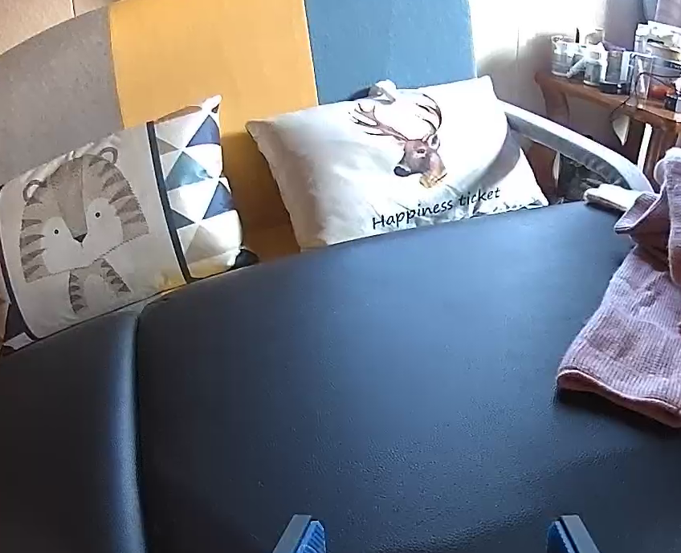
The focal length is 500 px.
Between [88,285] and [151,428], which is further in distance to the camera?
[88,285]

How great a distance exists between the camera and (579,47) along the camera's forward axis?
1.24 meters

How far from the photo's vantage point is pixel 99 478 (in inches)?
12.18

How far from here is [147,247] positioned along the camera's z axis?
2.653 feet

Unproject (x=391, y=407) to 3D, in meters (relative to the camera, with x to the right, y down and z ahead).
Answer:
(0.035, 0.091, 0.335)

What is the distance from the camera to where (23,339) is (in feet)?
2.56

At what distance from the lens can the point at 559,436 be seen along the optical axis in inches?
11.55

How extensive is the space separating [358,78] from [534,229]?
2.000ft

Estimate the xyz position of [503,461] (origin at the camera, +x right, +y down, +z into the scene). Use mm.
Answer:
(102, 115, 284)

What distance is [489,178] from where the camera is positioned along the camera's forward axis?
36.71 inches

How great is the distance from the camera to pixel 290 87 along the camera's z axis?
0.94 metres

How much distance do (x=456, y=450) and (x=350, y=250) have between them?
0.882ft

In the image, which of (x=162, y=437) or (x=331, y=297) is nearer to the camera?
(x=162, y=437)

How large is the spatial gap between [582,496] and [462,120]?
0.82m

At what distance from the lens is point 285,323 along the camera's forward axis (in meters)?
0.43

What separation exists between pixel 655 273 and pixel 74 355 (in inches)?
22.80

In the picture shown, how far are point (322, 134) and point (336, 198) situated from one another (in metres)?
0.13

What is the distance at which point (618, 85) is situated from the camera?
3.841 feet

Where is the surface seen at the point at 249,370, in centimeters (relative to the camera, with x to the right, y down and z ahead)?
(-7.4, 7.2, 38.7)

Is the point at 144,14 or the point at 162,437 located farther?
the point at 144,14

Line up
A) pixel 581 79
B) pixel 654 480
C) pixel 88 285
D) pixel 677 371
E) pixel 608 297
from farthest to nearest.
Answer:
pixel 581 79 > pixel 88 285 > pixel 608 297 > pixel 677 371 > pixel 654 480

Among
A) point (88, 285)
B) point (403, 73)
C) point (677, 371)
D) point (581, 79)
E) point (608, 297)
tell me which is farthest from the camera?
point (581, 79)

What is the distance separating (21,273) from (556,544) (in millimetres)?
911
